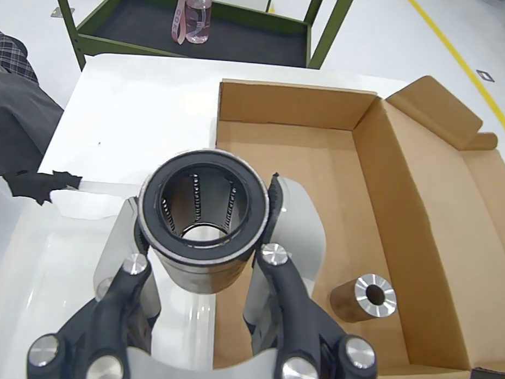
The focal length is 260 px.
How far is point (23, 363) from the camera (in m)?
0.23
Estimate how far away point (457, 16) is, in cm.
207.7
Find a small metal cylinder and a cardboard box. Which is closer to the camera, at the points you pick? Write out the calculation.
Small metal cylinder: at (368, 297), depth ≈ 23.6 cm
Cardboard box: at (417, 199), depth ≈ 26.2 cm
Comparison: 23.6 < 26.2
Closer: small metal cylinder
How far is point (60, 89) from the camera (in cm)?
114.4
